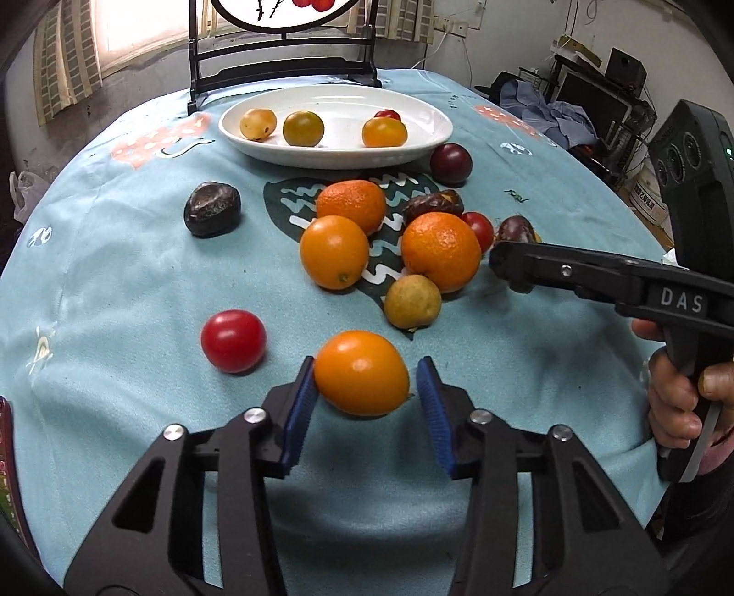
If I'm looking through this camera, how far away is the red tomato at x=233, y=340? Report lengths in cm.
Answer:
10.9
Which sits closer to the camera, the yellow-green fruit at x=412, y=301 or point x=180, y=158, in this frame?
Answer:
yellow-green fruit at x=412, y=301
Give the depth of the black stand at x=285, y=69 relative to the camera. Report lengths in cm.
Answer:
40.2
Is the plum at x=451, y=163 in front of the small orange fruit at x=361, y=372, as seen from the camera?
Answer:
No
